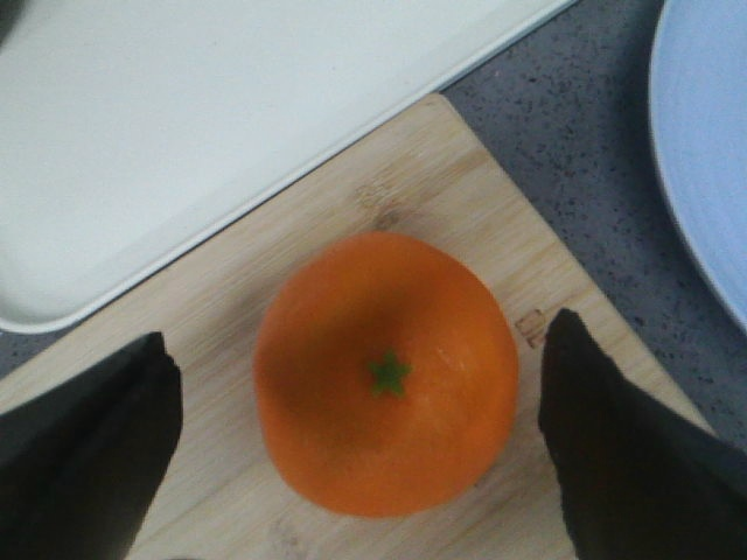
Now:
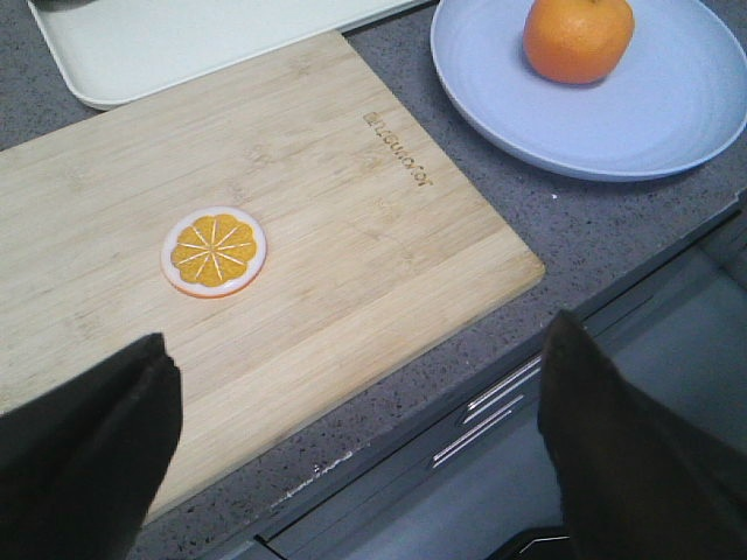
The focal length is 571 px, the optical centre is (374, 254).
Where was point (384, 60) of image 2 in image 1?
[533, 134]
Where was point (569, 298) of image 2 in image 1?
out of view
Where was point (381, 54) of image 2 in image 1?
[525, 117]
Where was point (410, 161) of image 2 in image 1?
hidden
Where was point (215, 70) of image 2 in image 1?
[221, 229]
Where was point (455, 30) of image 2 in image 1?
[684, 61]
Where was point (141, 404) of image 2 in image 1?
on the gripper
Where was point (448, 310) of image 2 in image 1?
out of view
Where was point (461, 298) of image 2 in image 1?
out of view
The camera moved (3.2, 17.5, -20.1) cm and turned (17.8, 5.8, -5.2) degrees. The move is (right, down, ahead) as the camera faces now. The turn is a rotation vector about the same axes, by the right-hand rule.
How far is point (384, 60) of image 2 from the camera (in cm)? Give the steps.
Same point in image 1: (533, 134)
Lens distortion: small
Without the rotation = (533, 134) rotated by (-17.8, -5.8, 5.2) degrees = (472, 326)
Shift in y = 326 - 60 = 266 px
Pixels from centre = 326 - 254 = 72 px
Depth = (focal length × move down - pixels from centre × move ahead) / shift = (571 × 17.5 - 72 × (-20.1)) / 266 = (9992.5 - (-1447.2)) / 266 = 11439.7 / 266 = 43.0 cm
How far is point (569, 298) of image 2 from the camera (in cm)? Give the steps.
Same point in image 1: out of view, so can't triangulate
Depth by eye ≈ 33.2 cm
